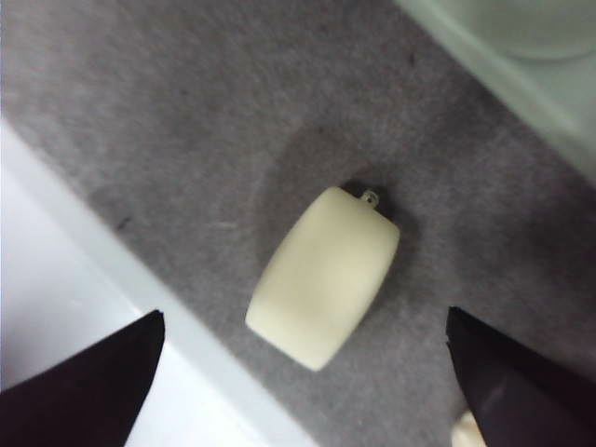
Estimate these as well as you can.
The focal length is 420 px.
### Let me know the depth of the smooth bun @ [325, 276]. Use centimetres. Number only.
14.4

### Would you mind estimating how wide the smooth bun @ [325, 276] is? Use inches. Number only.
1.5

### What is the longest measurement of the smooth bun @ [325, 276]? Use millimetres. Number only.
69

